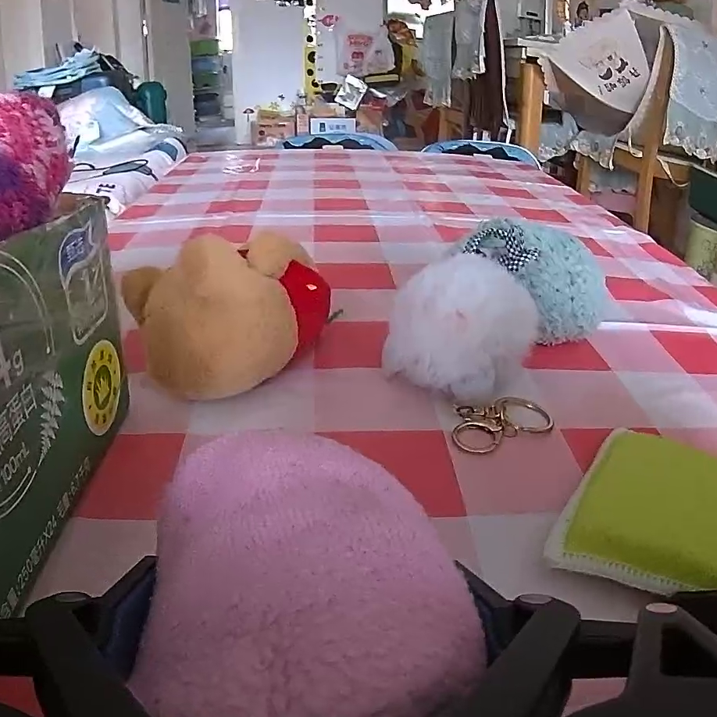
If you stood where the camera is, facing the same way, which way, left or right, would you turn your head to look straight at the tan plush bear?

Left

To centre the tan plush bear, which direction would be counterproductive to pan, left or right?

Right

